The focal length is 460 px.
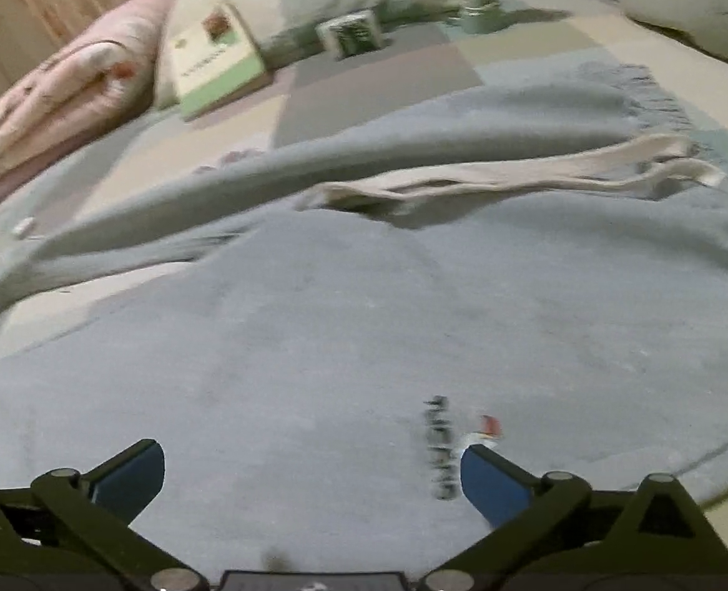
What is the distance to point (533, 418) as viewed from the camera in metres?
0.188

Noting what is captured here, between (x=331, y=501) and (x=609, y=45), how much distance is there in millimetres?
566

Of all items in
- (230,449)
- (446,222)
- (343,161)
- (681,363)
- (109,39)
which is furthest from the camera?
(109,39)

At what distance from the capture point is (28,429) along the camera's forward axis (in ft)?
0.972

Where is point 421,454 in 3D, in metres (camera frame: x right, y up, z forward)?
(0.026, -0.069, 0.195)

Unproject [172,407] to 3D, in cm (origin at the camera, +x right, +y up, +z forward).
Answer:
(-11.7, -6.8, 26.2)

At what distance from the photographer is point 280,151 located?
340 millimetres

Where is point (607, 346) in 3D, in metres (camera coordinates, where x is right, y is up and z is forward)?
(0.118, -0.022, 0.200)

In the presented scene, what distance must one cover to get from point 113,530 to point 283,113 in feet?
1.880

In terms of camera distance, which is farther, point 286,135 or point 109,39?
point 109,39

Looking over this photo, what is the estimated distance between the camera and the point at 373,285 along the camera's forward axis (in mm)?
266

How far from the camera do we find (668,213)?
0.689ft

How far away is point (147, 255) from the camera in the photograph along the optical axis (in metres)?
0.405

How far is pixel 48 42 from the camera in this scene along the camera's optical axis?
2000 millimetres

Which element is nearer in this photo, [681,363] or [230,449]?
[681,363]

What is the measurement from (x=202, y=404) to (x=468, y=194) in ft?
0.683

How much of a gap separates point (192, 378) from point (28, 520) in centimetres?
21.1

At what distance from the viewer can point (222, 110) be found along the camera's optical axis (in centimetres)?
69.0

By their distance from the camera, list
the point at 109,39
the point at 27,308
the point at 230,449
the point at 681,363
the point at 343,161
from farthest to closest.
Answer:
the point at 109,39 > the point at 27,308 > the point at 343,161 > the point at 230,449 > the point at 681,363

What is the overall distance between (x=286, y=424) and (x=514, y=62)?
469 mm

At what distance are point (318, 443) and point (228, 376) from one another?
8.0 centimetres

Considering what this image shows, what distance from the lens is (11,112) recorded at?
36.38 inches

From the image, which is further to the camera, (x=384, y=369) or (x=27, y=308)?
(x=27, y=308)
